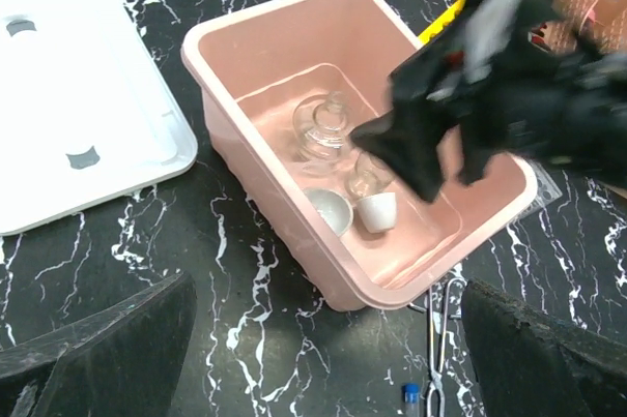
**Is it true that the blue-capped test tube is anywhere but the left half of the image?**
yes

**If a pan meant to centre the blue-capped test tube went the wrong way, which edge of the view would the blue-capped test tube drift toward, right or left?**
right

